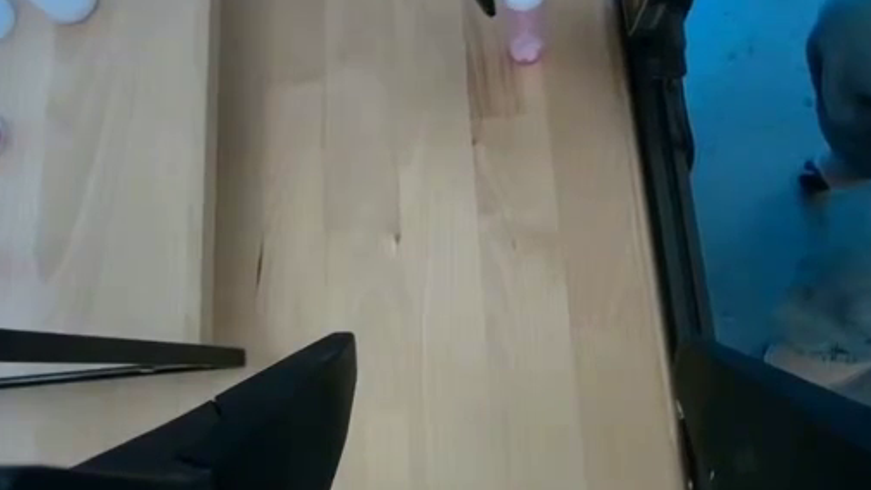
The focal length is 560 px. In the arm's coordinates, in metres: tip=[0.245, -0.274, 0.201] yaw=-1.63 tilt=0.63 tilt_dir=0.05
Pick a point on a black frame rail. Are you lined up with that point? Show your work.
Black frame rail: pixel (664, 214)
Spot straight below the gripper: (514, 409)
Gap right in the picture ≈ 0.089 m
Gap up in the picture ≈ 0.107 m
Picture right, in the arm's axes = (cos(yaw), sin(yaw)) = (cos(-1.63), sin(-1.63)) = (-0.059, -0.998)
Picture up, in the arm's axes = (-sin(yaw), cos(yaw)) = (0.998, -0.059)
Move = gap right * picture right + gap up * picture up = 0.089 * (-0.059, -0.998) + 0.107 * (0.998, -0.059) = (0.102, -0.095) m
New position = tip + move = (0.245, -0.274) + (0.102, -0.095) = (0.347, -0.369) m
Distance to move = sqrt(0.102^2 + (-0.095)^2) = 0.139 m
Lined up (within 0.02 m)? 0.139 >= 0.02, so no
